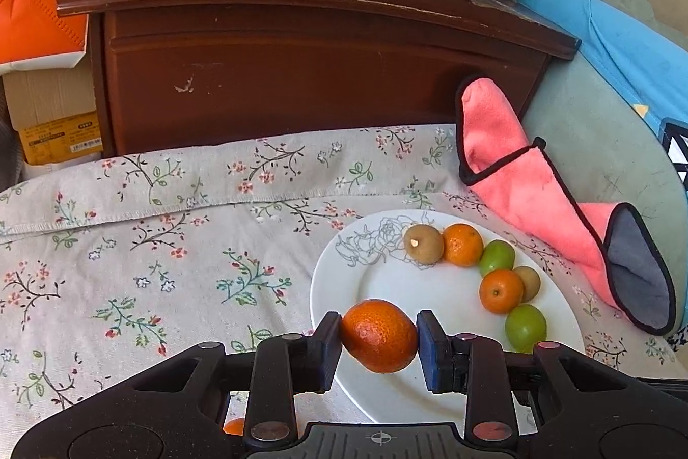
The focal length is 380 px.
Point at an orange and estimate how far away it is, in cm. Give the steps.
Location: (377, 333)
Opposite edges: (351, 307), (408, 364)
Size in pixels = √((408 − 351)² + (364 − 307)²) = 81 px
Real size ≈ 3.2 cm
Distance from the camera = focal length × real size / size in pixels = 380 × 3.2 / 81 = 15.0 cm
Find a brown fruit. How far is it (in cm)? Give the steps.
Location: (422, 241)
Opposite edges: (404, 244), (444, 244)
Size in pixels = 444 − 404 = 40 px
Real size ≈ 2.9 cm
Distance from the camera = focal length × real size / size in pixels = 380 × 2.9 / 40 = 27.6 cm
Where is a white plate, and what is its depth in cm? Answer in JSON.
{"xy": [363, 264], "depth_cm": 26.0}
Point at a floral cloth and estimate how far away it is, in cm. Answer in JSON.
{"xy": [108, 266], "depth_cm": 20.6}
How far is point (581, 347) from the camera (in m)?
0.252
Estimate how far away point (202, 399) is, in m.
0.068
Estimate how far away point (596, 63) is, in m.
0.350
